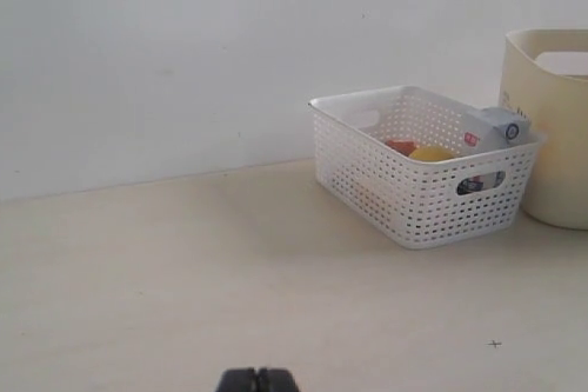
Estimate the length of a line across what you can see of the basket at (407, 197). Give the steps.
Real span ~ 22.4 cm
Edge pixels: (314, 130), (517, 206)
Apparent span = sqrt((517 - 314)**2 + (206 - 130)**2) = 217 px
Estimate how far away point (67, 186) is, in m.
0.662
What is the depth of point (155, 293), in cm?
48.8
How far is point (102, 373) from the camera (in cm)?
40.7
